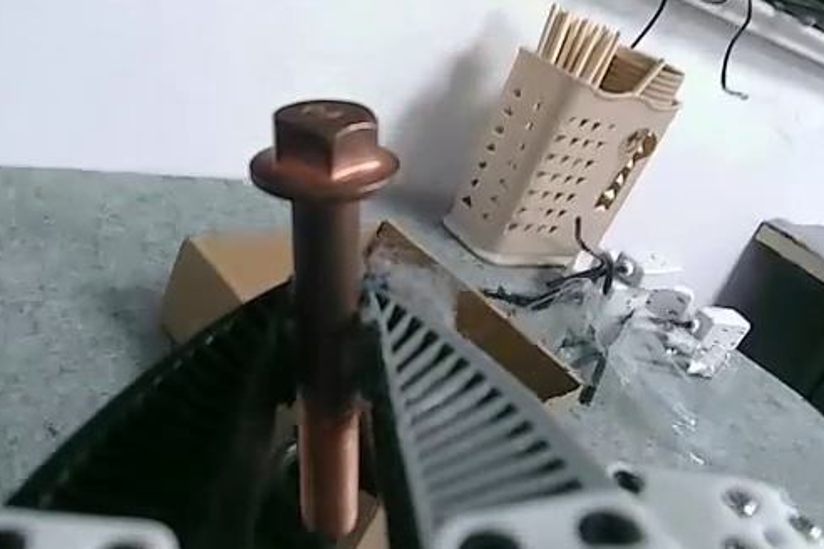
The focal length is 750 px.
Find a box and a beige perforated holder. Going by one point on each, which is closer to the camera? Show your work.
Box: pixel (221, 268), depth: about 33.9 cm
Beige perforated holder: pixel (563, 151), depth: about 59.8 cm
Depths: 33.9 < 59.8
Closer: box
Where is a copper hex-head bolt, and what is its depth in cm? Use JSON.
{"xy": [325, 163], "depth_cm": 10.0}
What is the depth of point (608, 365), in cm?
50.3
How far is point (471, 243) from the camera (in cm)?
63.3
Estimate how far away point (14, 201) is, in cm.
42.2
